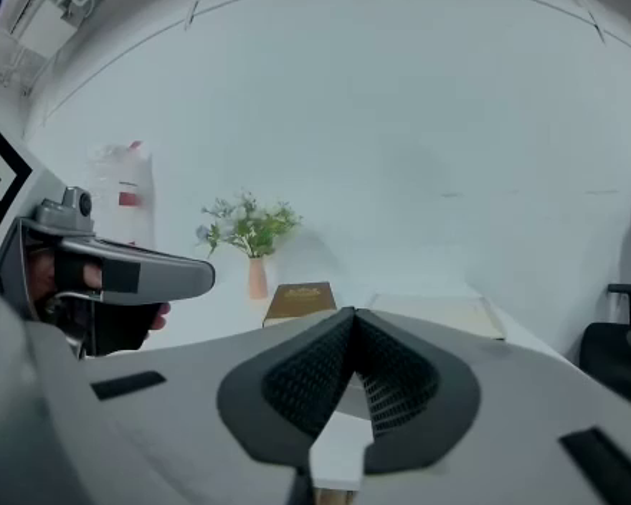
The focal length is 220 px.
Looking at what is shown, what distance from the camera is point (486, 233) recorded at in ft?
1.998

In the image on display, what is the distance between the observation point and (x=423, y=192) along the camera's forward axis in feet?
2.107

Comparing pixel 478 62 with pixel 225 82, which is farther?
pixel 225 82

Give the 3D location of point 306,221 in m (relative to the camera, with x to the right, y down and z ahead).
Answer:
(-0.034, -0.107, 0.759)

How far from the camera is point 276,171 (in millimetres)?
756

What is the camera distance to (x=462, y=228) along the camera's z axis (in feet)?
2.064

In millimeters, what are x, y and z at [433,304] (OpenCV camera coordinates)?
(227, 111, 390)

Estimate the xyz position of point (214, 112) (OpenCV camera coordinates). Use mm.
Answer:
(-458, -571, 784)

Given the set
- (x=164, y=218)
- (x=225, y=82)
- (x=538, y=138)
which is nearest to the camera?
(x=538, y=138)

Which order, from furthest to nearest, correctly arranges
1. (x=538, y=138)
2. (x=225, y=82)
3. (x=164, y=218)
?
(x=164, y=218), (x=225, y=82), (x=538, y=138)

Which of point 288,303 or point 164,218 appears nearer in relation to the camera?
point 288,303

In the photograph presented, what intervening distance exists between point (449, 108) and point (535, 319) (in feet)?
2.995

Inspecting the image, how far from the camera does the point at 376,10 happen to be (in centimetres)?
53.8

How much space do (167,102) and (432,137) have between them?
124.2 cm

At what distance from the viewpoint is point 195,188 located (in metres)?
0.855

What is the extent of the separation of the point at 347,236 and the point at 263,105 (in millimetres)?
607

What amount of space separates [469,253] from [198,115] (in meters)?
1.239

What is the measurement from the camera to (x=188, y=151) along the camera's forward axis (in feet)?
2.760

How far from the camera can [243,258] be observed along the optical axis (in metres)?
0.845

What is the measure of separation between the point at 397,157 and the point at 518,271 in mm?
630

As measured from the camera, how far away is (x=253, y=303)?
667 mm

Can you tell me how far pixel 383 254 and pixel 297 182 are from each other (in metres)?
0.392

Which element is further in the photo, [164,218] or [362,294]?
[164,218]
